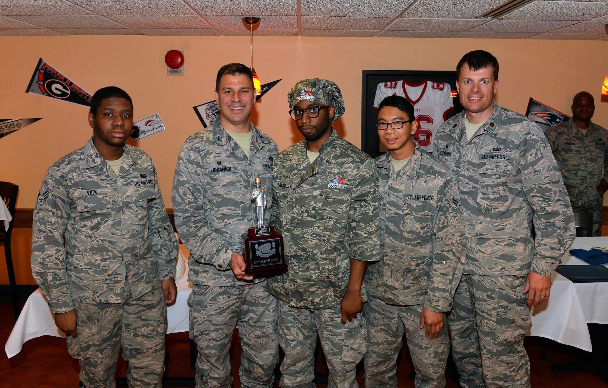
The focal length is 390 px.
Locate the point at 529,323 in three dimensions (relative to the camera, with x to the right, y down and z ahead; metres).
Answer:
(1.25, 0.72, 2.15)

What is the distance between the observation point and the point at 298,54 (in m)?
4.24

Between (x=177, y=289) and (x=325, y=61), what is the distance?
2.90 m

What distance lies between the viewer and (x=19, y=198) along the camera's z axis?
4.34 metres

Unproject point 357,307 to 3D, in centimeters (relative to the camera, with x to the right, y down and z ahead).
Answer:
(27, 58, 197)

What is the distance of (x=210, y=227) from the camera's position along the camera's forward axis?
6.94 feet

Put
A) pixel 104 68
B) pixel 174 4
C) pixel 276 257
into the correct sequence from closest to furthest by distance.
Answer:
pixel 276 257, pixel 174 4, pixel 104 68

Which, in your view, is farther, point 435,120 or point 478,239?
point 435,120

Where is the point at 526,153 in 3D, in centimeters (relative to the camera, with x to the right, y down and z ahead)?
(120, -22, 208)

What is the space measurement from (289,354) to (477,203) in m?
1.31

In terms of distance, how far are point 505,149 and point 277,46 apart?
286 centimetres

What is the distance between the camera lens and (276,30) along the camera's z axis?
3875 millimetres

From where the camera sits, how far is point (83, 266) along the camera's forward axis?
2.04 metres

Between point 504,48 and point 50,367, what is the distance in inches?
209

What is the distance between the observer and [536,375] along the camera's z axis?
2898 millimetres

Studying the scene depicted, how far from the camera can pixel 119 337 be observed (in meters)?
2.16

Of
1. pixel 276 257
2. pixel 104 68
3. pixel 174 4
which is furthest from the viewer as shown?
pixel 104 68

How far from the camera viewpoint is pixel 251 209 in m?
2.14

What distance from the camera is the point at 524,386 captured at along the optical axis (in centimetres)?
215

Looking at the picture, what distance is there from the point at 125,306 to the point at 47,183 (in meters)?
0.77

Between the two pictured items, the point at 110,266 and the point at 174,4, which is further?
the point at 174,4

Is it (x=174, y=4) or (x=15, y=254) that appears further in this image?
(x=15, y=254)

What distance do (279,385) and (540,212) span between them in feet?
6.62
